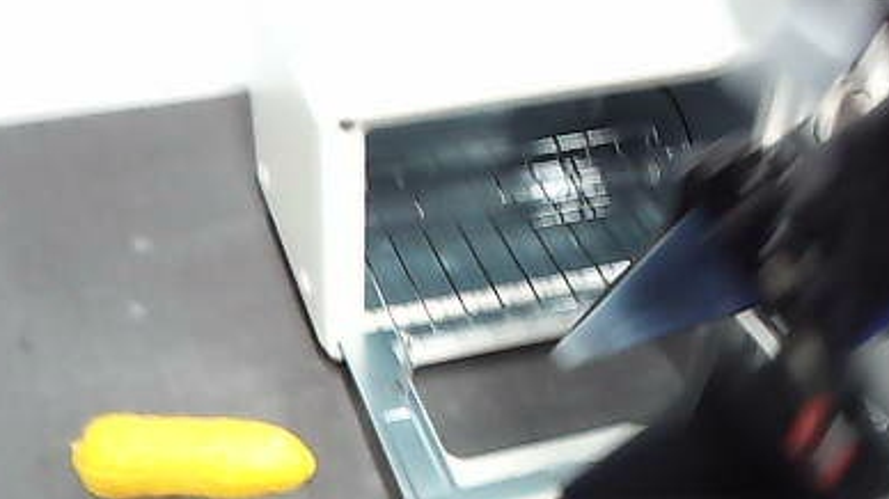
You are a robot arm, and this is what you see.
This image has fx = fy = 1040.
<question>Which way should the wrist camera pan, right or left, to bring the yellow corn cob to the middle of the image?</question>
<answer>left</answer>
<question>Splitting the image down the middle and listing items per half, on which half's list, left or right, does the yellow corn cob not appear?</question>
<answer>right</answer>
